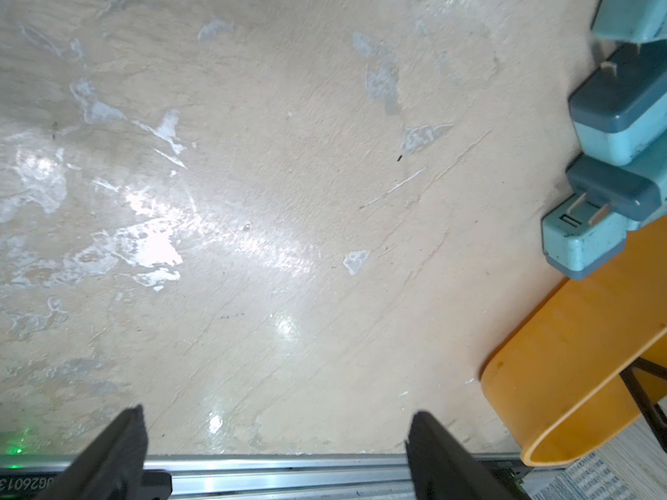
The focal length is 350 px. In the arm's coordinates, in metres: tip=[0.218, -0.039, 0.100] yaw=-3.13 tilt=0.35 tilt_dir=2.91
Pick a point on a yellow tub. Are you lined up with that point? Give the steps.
Yellow tub: pixel (658, 316)
Going straight down, the gripper lands at: (222, 245)
Offset right in the picture ≈ 0.287 m
Offset up in the picture ≈ -0.083 m
Picture right, in the arm's axes = (cos(yaw), sin(yaw)) = (cos(-3.13), sin(-3.13)) = (-1.000, -0.012)
Picture up, in the arm's axes = (-sin(yaw), cos(yaw)) = (0.012, -1.000)
Move = offset right · picture right + offset up · picture up = 0.287 · (-1.000, -0.012) + (-0.083) · (0.012, -1.000) = (-0.288, 0.080) m
Goal = tip + move = (0.218, -0.039) + (-0.288, 0.080) = (-0.070, 0.041) m
Length of the move = √((-0.288)² + 0.080²) = 0.299 m
Lined up (within 0.02 m)? 0.299 ≥ 0.02, so no
